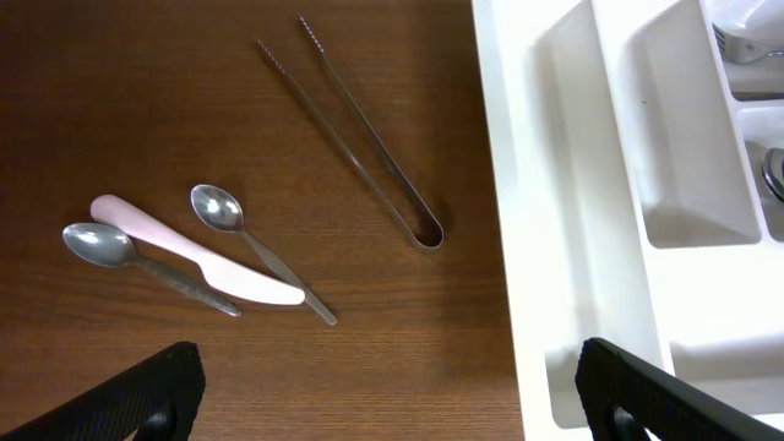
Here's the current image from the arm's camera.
Prompt: Does moving the silver spoon @ (216, 206) leftward, as the camera sees it, eat into the gap between it and the shiny metal utensil @ (425, 240)?
Response: no

Prompt: If a person has spotted the shiny metal utensil @ (425, 240), is looking leftward in the picture the right advice for finding the silver spoon @ (216, 206)?
Response: yes

